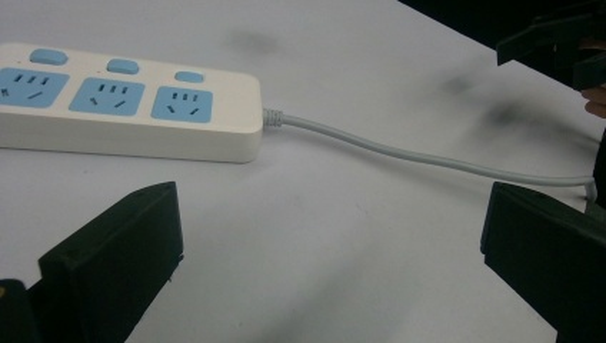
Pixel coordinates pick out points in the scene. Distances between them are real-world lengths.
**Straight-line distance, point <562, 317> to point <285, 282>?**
Going straight from point <562, 317> to point <285, 282> covers 12.0 cm.

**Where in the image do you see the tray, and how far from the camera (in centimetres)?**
The camera can't see the tray from here.

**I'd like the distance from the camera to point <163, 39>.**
The camera is separated from point <163, 39> by 29.7 cm.

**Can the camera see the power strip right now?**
yes

